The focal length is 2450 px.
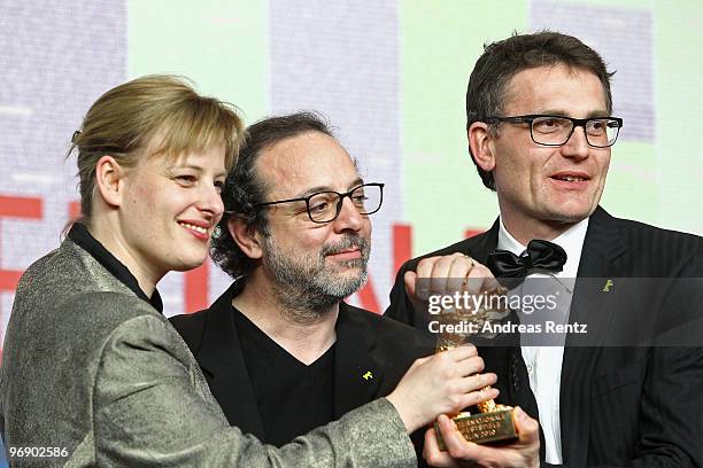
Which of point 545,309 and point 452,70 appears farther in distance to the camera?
point 452,70

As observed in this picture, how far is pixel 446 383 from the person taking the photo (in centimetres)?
453

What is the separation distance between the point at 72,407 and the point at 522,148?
6.61 feet

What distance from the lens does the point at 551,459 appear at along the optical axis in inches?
213

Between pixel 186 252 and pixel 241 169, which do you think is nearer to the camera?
pixel 186 252

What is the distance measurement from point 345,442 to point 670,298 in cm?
140

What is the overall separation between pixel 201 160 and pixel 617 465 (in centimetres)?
121

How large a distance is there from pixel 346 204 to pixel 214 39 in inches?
109

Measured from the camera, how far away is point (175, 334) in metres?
4.41

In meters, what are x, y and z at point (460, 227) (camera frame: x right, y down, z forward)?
(0.39, -0.02, 8.84)

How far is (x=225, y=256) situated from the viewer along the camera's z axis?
621 cm

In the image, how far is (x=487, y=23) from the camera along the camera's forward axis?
912 centimetres

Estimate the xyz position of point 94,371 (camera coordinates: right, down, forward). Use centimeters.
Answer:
(-43, 23, 412)

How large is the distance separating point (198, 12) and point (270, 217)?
101 inches

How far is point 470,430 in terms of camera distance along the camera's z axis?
466cm

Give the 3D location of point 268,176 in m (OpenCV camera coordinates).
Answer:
(-0.20, -0.14, 5.91)

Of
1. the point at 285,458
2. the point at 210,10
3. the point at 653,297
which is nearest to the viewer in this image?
the point at 285,458

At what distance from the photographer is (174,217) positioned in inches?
184

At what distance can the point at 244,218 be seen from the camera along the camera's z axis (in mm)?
6023

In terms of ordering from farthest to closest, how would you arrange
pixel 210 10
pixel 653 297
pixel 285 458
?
pixel 210 10 > pixel 653 297 > pixel 285 458

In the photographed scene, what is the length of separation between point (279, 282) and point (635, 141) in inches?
149

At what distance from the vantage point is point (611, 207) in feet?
30.2
